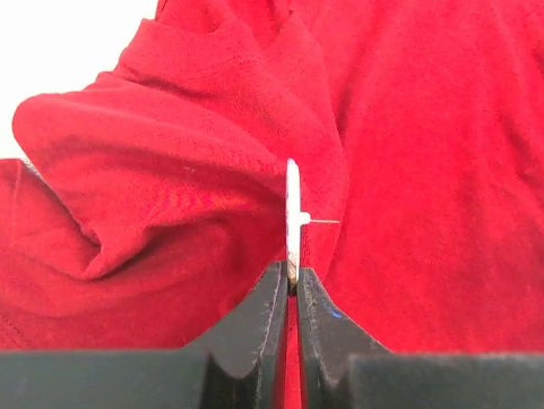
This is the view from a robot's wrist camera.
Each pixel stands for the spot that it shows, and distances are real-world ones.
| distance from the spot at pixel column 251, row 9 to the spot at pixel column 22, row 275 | 19.5 centimeters |
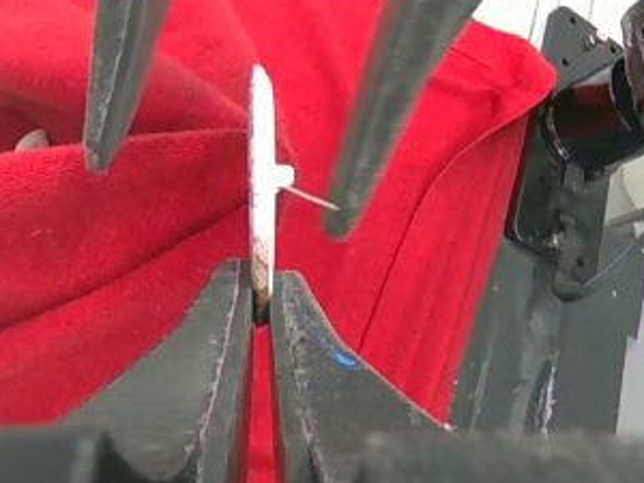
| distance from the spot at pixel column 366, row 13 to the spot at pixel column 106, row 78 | 40.0 centimeters |
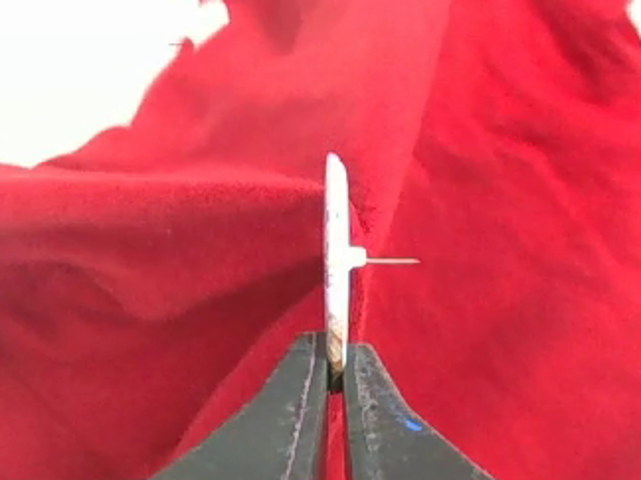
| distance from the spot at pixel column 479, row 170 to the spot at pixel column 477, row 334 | 8.0 centimeters |
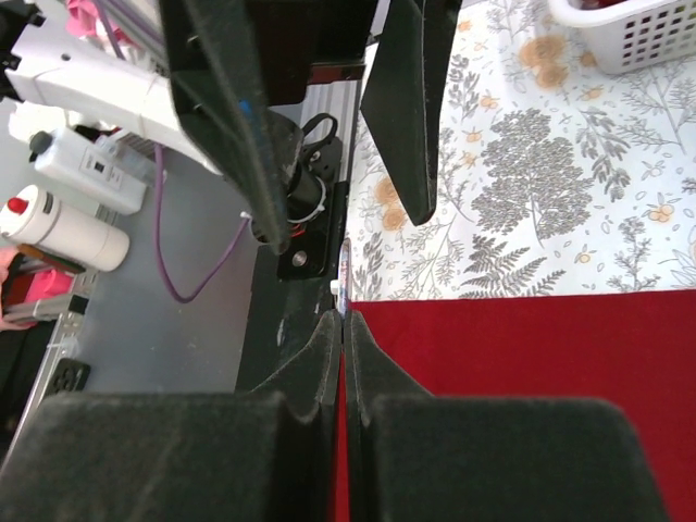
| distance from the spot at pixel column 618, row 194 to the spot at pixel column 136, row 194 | 72.8 centimeters |
